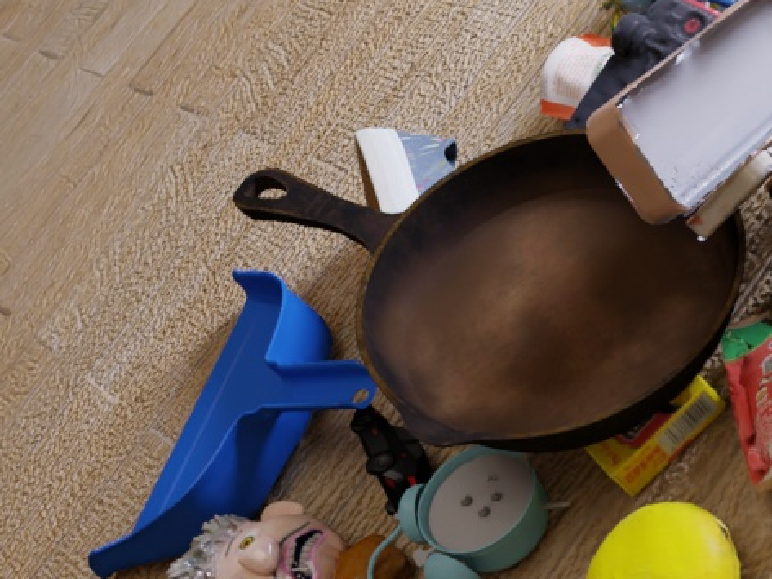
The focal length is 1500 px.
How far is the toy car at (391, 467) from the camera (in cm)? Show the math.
Endpoints: (353, 412), (399, 506)
Actual size: about 6.5 cm
Size in the image = sqrt((399 - 353)^2 + (506 - 412)^2) = 105 px
Depth = focal length * actual size / size in the image = 1500 * 6.5 / 105 = 92.9 cm
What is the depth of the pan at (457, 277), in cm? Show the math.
Endpoints: (236, 193), (733, 303)
Actual size: about 30.3 cm
Size in the image = sqrt((733 - 236)^2 + (303 - 193)^2) = 509 px
Depth = focal length * actual size / size in the image = 1500 * 30.3 / 509 = 89.3 cm
